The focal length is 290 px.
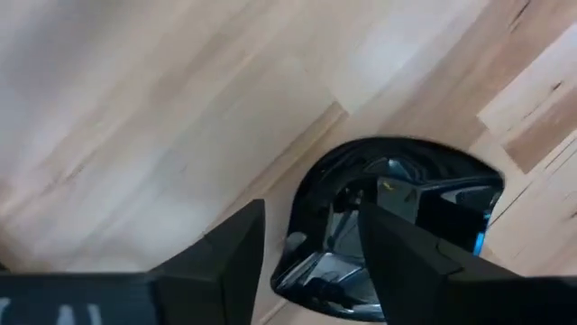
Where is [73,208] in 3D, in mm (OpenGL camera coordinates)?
(-104, -21, -138)

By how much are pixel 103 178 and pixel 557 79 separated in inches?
9.11

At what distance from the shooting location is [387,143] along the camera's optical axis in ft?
0.466

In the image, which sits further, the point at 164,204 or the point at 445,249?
the point at 164,204

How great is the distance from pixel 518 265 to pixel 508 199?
0.039 meters

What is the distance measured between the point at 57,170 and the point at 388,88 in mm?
162

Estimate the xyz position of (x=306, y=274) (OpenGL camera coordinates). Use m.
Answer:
(0.008, -0.054, -0.144)

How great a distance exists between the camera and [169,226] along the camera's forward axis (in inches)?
5.63

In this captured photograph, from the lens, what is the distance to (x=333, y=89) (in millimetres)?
140

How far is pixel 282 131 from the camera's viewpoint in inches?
5.56

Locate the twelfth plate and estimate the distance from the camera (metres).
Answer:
(329,171), 0.142 metres

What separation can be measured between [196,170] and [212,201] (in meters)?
0.017

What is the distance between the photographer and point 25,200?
13.6 cm

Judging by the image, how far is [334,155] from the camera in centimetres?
14.3

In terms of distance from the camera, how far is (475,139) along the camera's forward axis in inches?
5.86

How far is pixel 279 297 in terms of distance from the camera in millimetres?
152

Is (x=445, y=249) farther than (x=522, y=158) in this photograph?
No
